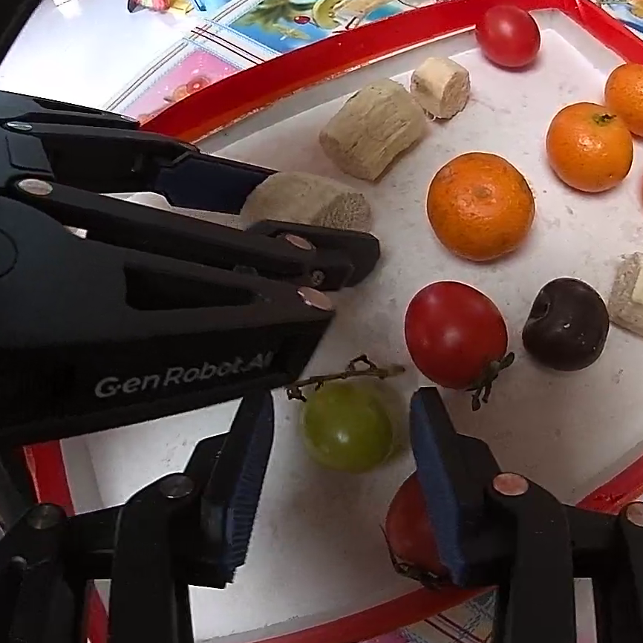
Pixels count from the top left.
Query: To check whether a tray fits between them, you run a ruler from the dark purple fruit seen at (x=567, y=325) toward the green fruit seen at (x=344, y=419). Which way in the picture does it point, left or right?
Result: left
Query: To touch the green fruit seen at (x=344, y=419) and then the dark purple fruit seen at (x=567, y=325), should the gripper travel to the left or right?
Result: right
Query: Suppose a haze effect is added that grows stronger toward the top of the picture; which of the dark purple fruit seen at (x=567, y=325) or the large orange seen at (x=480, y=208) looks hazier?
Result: the large orange
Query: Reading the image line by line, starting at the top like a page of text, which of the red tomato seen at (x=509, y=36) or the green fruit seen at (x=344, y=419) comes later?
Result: the green fruit
